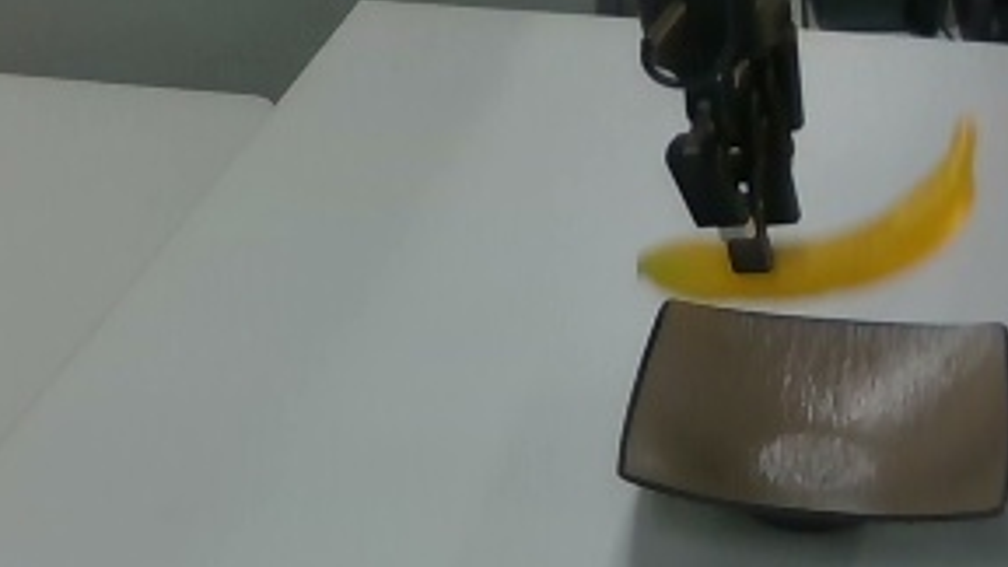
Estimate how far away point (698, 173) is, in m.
1.107
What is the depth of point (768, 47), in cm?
109.1
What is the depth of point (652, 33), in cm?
110.3
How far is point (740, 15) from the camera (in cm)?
107.7
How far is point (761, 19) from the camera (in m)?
1.082
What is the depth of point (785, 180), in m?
1.187
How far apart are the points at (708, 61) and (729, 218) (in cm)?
8.6
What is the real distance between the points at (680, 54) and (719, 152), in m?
0.055
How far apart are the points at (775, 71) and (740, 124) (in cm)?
4.0
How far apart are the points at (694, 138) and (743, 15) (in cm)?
6.5
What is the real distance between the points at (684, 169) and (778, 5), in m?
0.094
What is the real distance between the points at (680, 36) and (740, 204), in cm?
9.5
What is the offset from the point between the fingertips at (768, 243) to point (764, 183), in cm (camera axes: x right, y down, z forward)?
-0.1, -3.4, 0.2
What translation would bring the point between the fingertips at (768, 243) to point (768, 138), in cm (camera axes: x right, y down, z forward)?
-0.2, -5.7, -1.0
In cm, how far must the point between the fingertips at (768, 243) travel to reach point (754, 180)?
6.3
